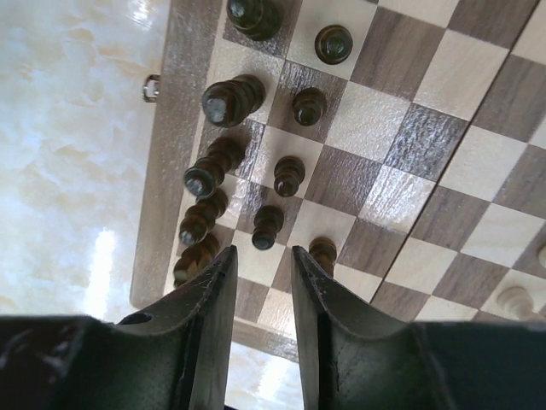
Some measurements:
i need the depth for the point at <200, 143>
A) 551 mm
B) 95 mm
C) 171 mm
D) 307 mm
C) 171 mm
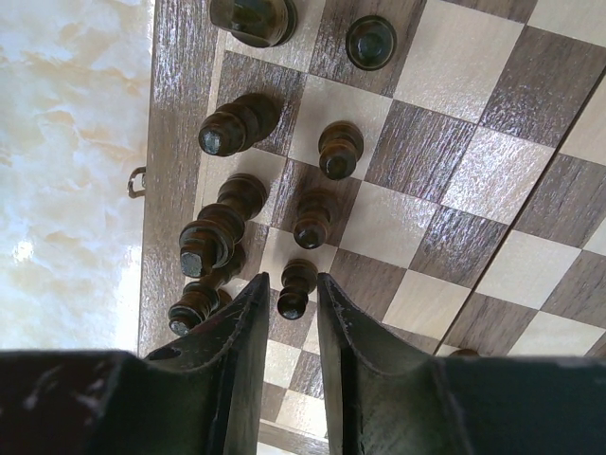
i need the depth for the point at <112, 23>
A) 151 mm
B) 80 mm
A) 151 mm
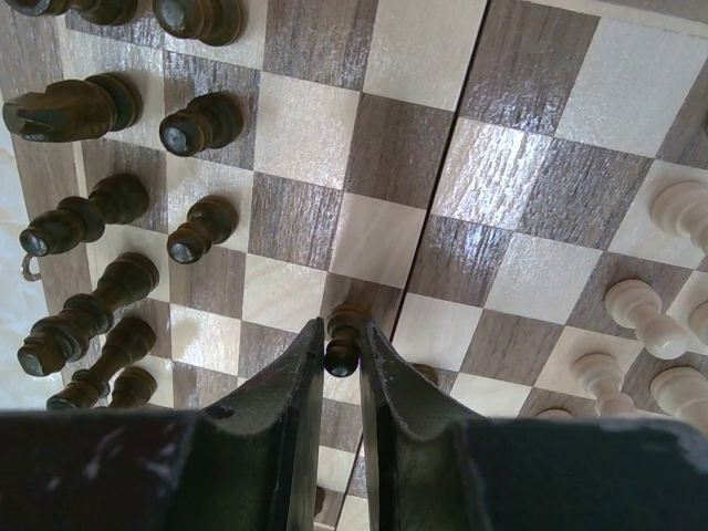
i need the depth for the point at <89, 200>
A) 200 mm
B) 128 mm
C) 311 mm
B) 128 mm
